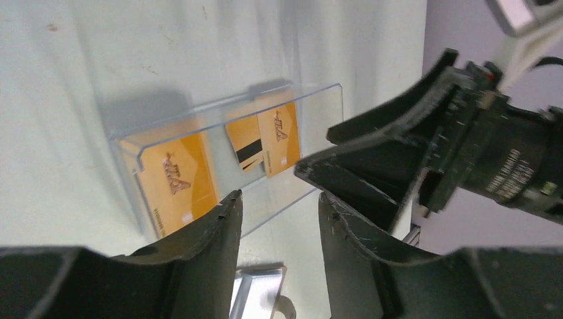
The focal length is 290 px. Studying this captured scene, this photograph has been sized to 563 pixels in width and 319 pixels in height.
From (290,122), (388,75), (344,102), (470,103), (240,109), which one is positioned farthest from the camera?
(388,75)

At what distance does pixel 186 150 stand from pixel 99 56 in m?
0.08

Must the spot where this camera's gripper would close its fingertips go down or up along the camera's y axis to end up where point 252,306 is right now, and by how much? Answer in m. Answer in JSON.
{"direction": "down", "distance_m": 0.147}

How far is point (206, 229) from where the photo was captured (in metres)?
0.09

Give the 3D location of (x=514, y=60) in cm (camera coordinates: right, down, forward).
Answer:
(12.2, -5.3, 15.0)

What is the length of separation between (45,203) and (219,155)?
0.428ft

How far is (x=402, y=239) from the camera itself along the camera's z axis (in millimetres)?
694

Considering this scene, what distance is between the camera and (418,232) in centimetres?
73.8

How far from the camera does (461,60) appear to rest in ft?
1.83

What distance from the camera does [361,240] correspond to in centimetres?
8.3

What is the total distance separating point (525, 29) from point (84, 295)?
0.650 ft

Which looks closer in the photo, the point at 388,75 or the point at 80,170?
the point at 80,170

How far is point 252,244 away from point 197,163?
0.440 ft

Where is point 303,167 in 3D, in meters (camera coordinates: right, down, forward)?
(0.014, 0.006, 0.203)

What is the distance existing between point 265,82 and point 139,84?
4.85 inches

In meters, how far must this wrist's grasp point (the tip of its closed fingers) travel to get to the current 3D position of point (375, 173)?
0.07

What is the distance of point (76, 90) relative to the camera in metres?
0.18

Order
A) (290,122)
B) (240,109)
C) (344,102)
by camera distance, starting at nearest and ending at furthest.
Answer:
(240,109) → (290,122) → (344,102)

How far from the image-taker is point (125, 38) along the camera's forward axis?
195 mm

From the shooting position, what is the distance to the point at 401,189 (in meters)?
0.17

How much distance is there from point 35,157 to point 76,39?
77mm

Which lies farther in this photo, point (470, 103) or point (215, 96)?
point (215, 96)

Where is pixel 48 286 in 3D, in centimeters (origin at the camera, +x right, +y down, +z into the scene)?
(-2.6, 1.4, 3.2)

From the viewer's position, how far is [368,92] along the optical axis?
43.7 centimetres

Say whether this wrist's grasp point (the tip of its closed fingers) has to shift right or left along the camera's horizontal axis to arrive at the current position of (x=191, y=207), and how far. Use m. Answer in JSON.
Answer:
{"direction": "left", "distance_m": 0.074}

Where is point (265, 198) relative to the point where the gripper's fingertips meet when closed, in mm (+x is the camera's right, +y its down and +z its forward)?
(-18, 24, 172)

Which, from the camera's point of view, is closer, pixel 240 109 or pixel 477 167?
pixel 477 167
